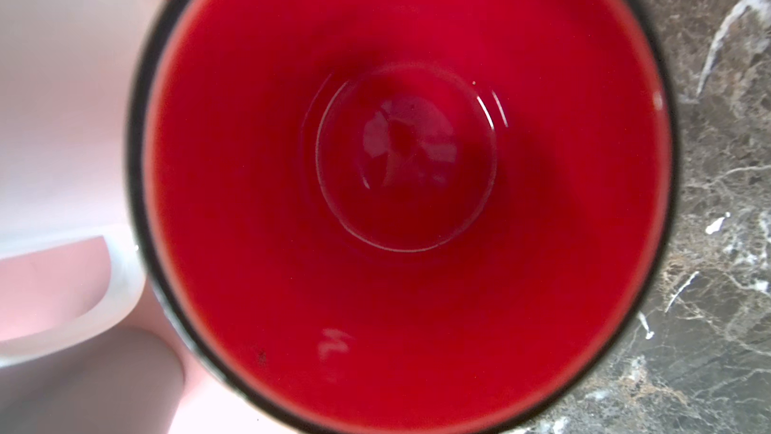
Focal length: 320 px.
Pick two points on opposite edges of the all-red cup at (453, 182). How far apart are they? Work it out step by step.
Real size: about 9.1 cm
Opposite edges: (129, 182), (674, 182)
Apparent size = 674 - 129 = 545 px
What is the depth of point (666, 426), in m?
0.200
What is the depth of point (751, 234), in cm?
17.7
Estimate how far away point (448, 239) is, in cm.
13.2
